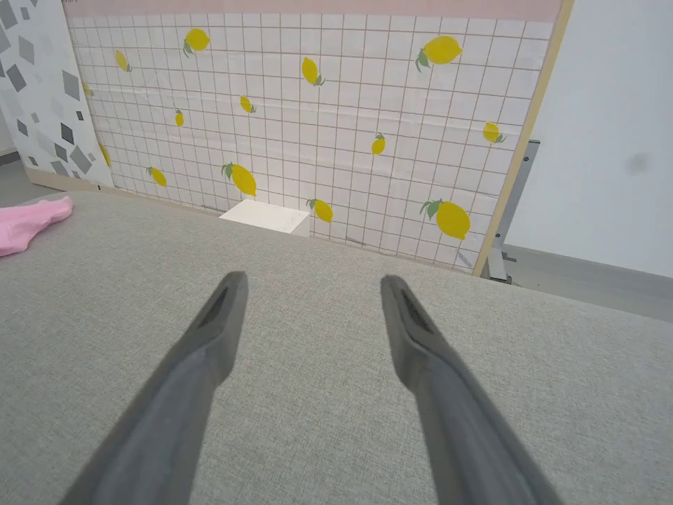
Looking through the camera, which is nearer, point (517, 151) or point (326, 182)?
point (517, 151)

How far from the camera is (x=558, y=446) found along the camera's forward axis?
0.23 m

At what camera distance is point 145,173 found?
3.659 ft

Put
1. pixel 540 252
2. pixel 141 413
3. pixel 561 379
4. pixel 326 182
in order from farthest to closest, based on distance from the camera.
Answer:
1. pixel 540 252
2. pixel 326 182
3. pixel 561 379
4. pixel 141 413

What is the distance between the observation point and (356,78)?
2.519ft

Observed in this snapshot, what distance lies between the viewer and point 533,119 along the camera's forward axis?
0.70 m

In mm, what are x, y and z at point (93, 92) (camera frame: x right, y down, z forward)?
(-763, -505, 1008)

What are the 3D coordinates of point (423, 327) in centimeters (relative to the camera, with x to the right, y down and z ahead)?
(2.2, 1.9, 9.0)

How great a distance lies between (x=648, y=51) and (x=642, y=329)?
2.307ft

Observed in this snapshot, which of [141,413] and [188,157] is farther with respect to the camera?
[188,157]

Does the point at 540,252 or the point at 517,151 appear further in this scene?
the point at 540,252

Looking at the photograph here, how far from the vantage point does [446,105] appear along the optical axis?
74.0 centimetres

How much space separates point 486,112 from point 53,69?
1.28 m

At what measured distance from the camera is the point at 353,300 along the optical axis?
33.5cm

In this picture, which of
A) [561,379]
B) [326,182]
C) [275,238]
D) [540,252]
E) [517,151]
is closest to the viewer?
[561,379]

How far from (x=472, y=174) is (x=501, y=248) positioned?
331 mm

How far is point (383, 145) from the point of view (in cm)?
82.2

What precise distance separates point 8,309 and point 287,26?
0.75 meters

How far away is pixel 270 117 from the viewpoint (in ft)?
2.87

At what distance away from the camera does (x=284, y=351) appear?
0.27m

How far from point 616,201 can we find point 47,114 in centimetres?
175.3

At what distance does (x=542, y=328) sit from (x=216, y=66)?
0.90 meters

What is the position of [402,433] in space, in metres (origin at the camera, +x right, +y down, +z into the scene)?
(0.042, 0.116, 0.226)
